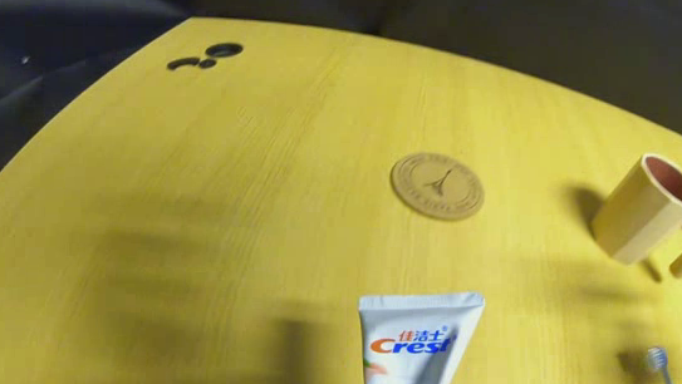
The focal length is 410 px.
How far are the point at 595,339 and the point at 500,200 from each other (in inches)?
7.30

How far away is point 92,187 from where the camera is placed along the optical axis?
1.094 ft

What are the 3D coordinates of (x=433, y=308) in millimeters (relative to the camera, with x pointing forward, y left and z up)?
(115, -28, -40)

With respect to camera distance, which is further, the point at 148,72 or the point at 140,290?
the point at 148,72

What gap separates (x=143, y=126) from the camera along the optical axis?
0.404m

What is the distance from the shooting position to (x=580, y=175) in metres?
0.446

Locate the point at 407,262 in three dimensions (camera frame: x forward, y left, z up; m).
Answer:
(0.317, -0.053, -0.065)

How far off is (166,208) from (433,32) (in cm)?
46.5

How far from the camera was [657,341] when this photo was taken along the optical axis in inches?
10.80

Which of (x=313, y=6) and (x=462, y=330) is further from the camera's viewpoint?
(x=313, y=6)

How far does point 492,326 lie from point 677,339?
0.227 metres

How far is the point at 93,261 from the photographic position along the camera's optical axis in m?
0.278

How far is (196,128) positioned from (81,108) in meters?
0.184

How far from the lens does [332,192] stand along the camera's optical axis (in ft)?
1.195

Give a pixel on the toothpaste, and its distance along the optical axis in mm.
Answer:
(415, 375), 116 mm

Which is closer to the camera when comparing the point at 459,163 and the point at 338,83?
the point at 459,163

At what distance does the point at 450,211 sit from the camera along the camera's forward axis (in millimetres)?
364

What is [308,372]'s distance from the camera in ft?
0.786
